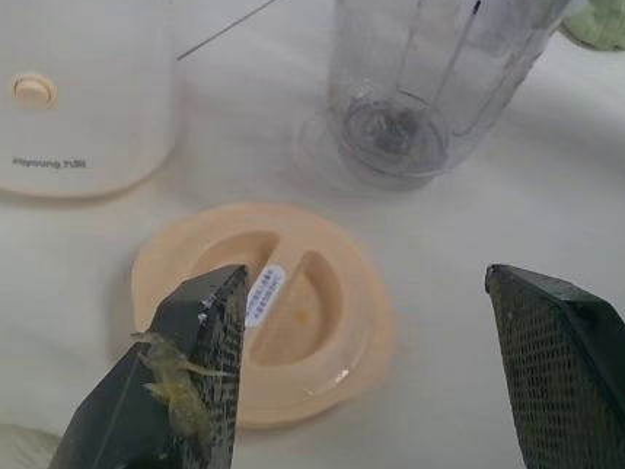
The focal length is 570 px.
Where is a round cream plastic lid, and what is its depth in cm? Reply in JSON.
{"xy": [319, 335], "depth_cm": 29.4}
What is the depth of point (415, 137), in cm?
33.8
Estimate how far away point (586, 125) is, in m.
0.471
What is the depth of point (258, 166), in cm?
37.8
